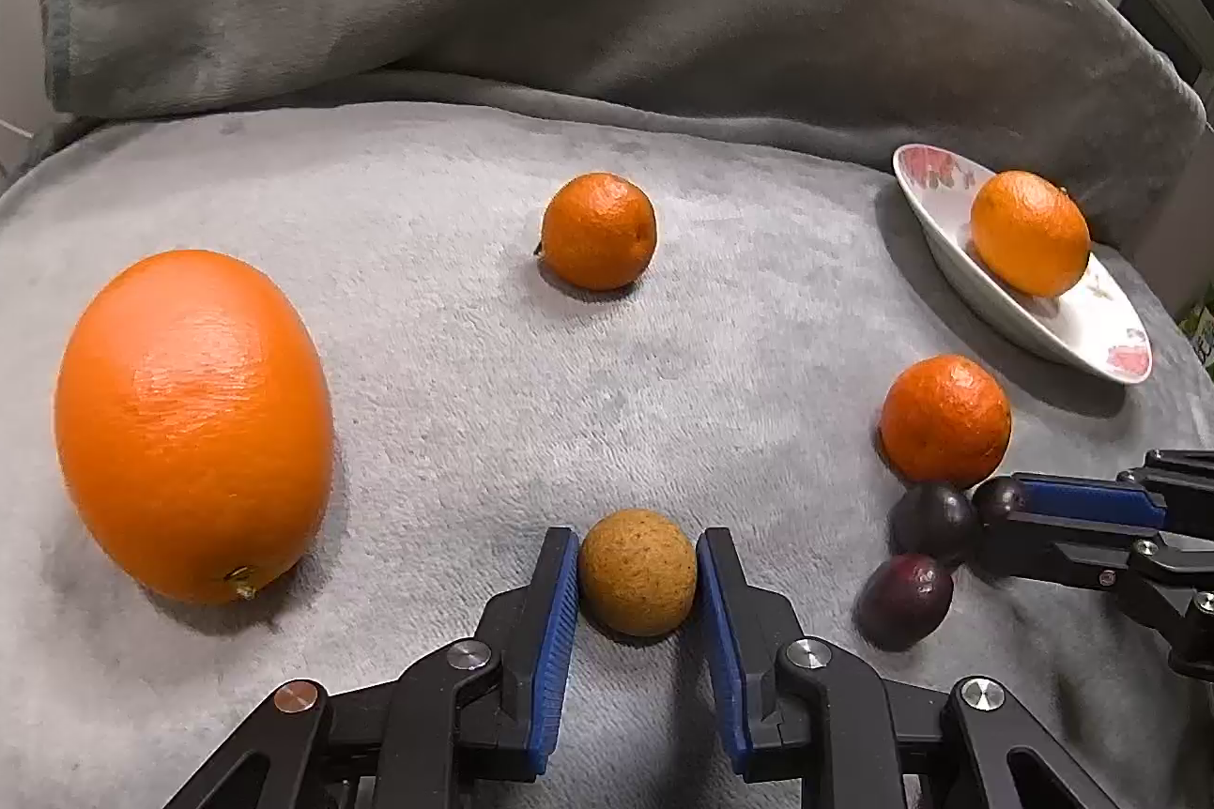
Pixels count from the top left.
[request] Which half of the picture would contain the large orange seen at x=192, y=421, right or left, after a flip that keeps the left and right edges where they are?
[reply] left
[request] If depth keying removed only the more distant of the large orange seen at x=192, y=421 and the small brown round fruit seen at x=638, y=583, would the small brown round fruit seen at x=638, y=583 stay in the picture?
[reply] no
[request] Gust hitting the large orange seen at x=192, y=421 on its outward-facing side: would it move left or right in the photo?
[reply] right
